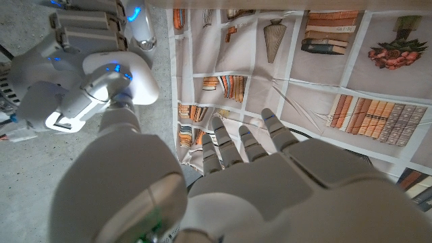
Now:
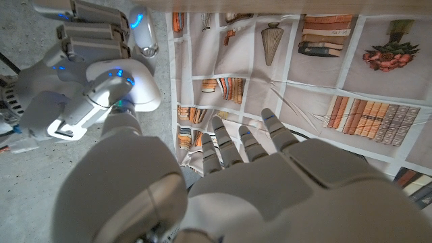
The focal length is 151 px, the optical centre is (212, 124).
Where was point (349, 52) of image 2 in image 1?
[354, 49]
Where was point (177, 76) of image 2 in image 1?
[178, 74]
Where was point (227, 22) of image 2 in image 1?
[228, 19]
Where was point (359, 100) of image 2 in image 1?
[363, 99]
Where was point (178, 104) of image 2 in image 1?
[179, 102]
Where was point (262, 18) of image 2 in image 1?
[265, 14]
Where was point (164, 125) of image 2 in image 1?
[164, 123]
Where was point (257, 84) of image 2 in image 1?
[259, 82]
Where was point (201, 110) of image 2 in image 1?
[202, 108]
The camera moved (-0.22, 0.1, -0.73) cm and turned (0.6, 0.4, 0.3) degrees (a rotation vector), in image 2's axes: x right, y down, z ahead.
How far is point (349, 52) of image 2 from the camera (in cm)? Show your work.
Same point in image 1: (354, 49)
Lens distortion: small, but non-square pixels can throw off triangulation
Depth ~ 44.9 cm
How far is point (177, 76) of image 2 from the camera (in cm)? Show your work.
Same point in image 1: (178, 74)
Lens distortion: small
With the camera's turn undone = (178, 74) rotated by (-0.6, -0.4, -0.3) degrees = (177, 76)
Parallax in x = 177 - 177 = 0 px, too small to triangulate
Depth ~ 93.0 cm
